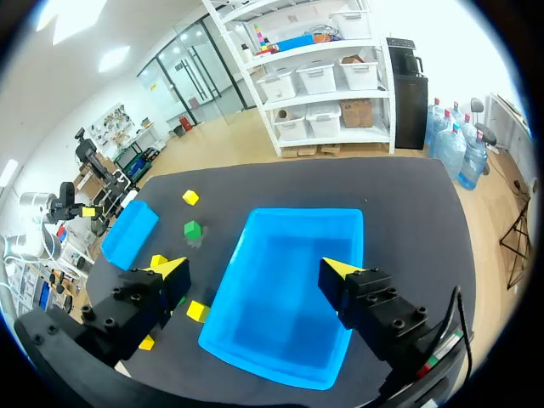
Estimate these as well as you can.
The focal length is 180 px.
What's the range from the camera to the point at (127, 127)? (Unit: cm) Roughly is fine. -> I'd say 307 centimetres.
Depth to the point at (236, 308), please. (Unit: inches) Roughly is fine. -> Looks like 9 inches.
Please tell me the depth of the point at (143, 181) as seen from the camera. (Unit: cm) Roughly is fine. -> 303 centimetres, roughly.
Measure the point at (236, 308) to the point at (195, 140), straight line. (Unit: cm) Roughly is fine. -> ~343 centimetres
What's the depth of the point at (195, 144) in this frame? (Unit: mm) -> Approximately 2987 millimetres.
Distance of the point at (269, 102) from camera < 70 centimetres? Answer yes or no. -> No.
